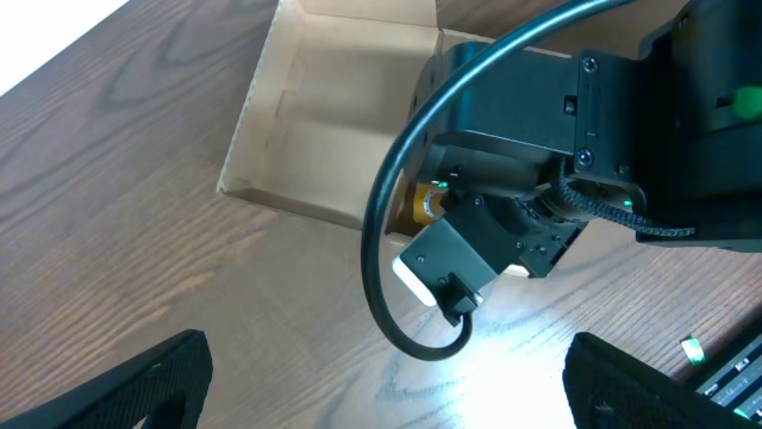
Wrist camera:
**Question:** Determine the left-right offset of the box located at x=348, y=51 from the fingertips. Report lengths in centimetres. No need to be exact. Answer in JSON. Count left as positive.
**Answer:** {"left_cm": 4}

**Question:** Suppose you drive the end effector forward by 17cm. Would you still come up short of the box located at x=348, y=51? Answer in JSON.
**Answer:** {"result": true}

